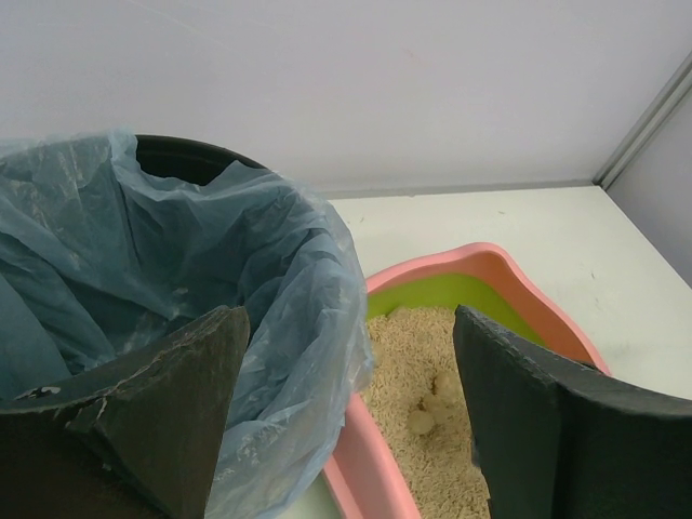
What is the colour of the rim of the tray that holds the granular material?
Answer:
Pink
how far between the bag near (216,249) and point (92,398)
In m, please. Number only.
Answer:
0.255
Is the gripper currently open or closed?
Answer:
Open
I'd like the distance from the camera to point (194,264). In m, please. Number only.
Answer:
0.338
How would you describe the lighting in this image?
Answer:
Even and somewhat dim
